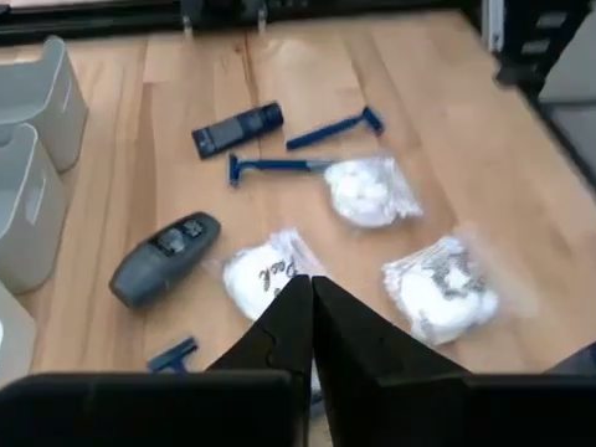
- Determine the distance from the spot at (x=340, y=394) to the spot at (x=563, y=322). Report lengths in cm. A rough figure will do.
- Somewhere around 35 cm.
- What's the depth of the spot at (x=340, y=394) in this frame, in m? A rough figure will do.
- That's 0.08 m.
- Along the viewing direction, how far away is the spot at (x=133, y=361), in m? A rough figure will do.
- The spot at (x=133, y=361) sits about 0.31 m away.
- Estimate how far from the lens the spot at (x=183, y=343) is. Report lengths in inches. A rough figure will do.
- About 12 in.
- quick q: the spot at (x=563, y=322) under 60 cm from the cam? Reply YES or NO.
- YES
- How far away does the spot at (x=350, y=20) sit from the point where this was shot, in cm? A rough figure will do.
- 61 cm.
